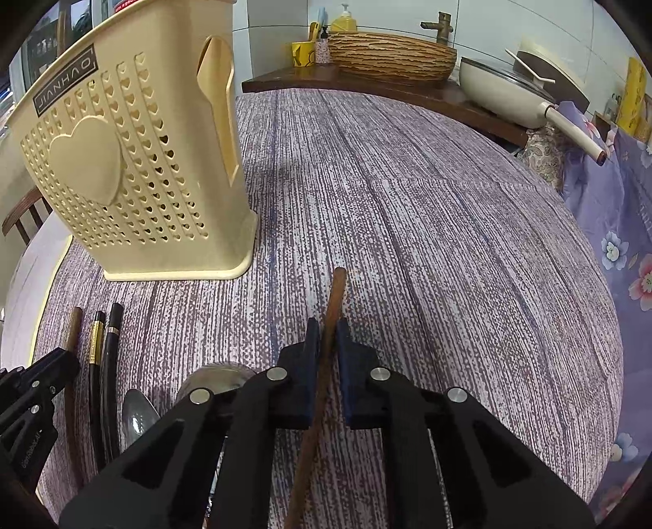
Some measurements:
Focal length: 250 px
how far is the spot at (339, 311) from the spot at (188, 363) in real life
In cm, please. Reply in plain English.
About 9 cm.

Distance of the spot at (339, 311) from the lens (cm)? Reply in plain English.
That's 13 cm.

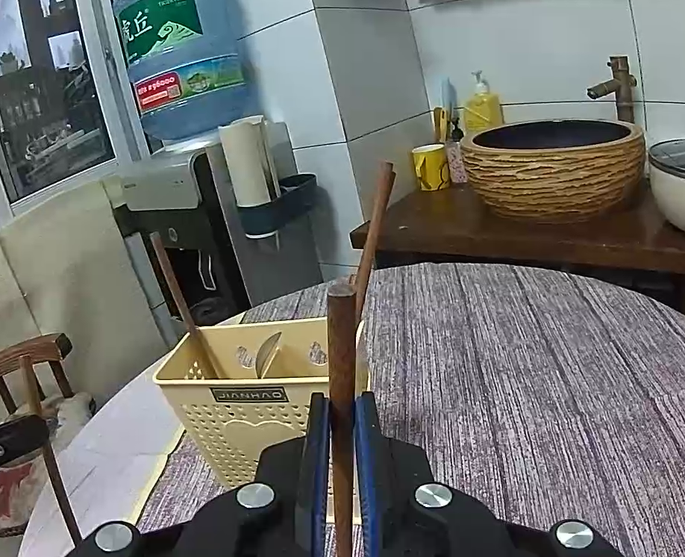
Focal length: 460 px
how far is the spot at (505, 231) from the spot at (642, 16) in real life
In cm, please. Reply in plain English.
About 65 cm.

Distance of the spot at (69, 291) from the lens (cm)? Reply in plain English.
That's 95 cm.

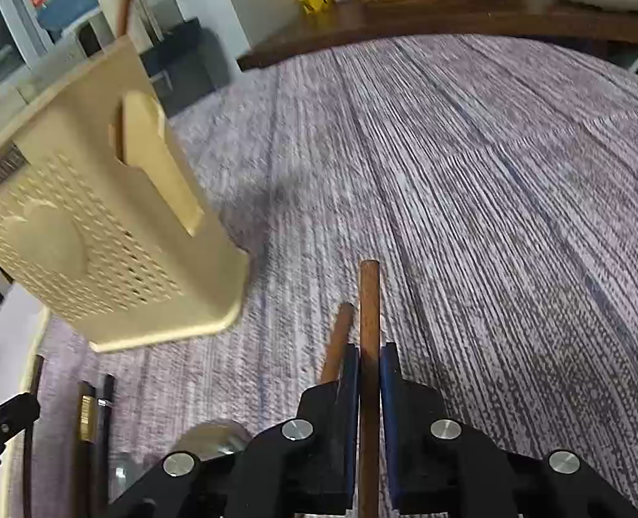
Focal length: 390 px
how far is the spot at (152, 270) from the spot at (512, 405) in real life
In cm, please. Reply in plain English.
About 17 cm.

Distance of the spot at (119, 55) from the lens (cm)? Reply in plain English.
That's 14 cm.

